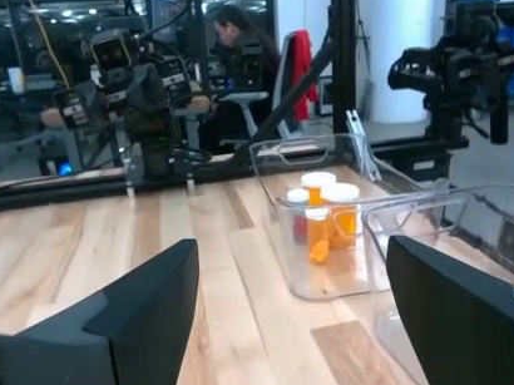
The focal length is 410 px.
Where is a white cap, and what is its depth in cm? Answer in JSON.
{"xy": [340, 192], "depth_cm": 47.9}
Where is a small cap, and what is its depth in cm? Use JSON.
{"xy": [297, 195], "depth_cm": 50.3}
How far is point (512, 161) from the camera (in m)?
2.958
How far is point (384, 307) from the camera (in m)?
0.370
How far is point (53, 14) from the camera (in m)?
3.572
